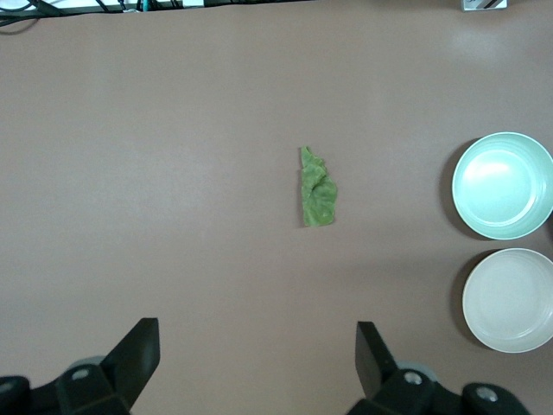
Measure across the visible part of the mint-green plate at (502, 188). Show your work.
Actual size ≈ 19.7 cm
Opposite edges: (502, 132), (502, 239)
Size in pixels = 239 - 132 = 107 px
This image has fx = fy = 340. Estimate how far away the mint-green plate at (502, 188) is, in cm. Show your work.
Distance = focal length * actual size / size in pixels = 340 * 19.7 / 107 = 62.6 cm
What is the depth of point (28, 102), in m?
0.619
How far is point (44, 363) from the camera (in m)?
0.634
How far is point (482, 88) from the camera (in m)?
0.631
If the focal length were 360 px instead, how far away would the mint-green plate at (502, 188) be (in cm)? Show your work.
Distance = focal length * actual size / size in pixels = 360 * 19.7 / 107 = 66.3 cm
